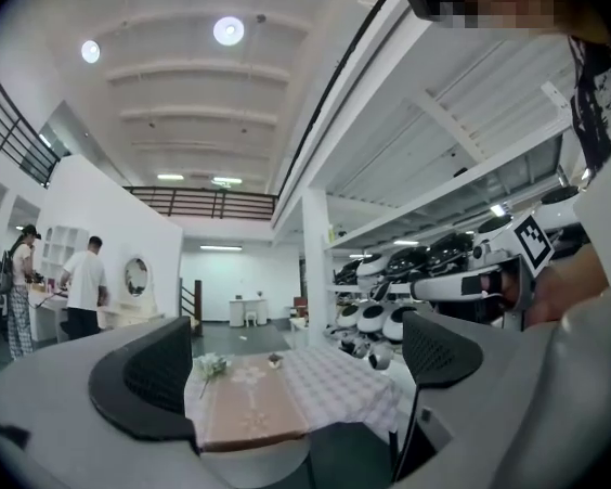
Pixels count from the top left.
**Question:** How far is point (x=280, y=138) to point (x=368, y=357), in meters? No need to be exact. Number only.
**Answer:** 5.4

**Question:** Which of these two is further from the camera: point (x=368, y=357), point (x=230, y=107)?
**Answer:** point (x=230, y=107)

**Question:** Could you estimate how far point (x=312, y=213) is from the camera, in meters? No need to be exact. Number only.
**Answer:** 2.0

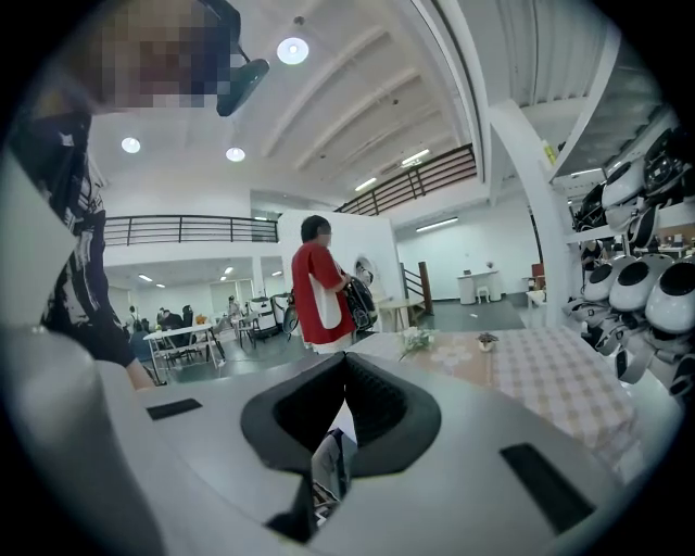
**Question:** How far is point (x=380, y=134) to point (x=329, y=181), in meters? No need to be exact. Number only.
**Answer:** 3.3

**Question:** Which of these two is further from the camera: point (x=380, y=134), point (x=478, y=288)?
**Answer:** point (x=380, y=134)

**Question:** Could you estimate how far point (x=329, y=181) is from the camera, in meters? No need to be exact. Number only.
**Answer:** 7.5

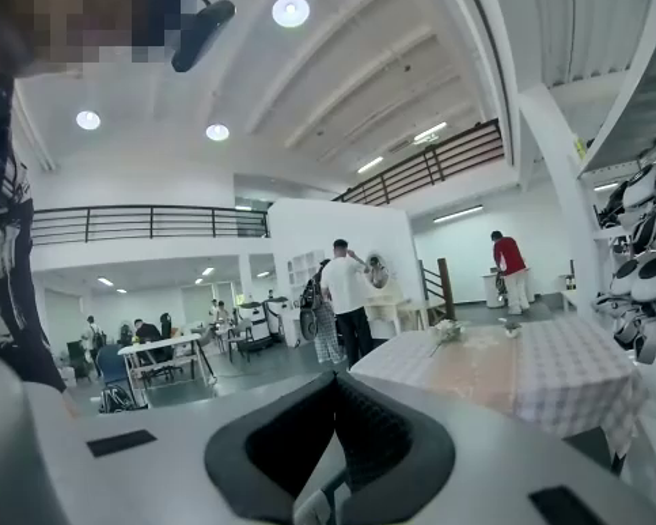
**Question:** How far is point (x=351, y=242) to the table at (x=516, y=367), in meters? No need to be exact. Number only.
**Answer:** 3.2

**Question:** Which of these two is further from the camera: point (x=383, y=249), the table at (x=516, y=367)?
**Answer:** point (x=383, y=249)

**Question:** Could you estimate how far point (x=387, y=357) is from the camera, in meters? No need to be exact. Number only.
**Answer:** 1.0

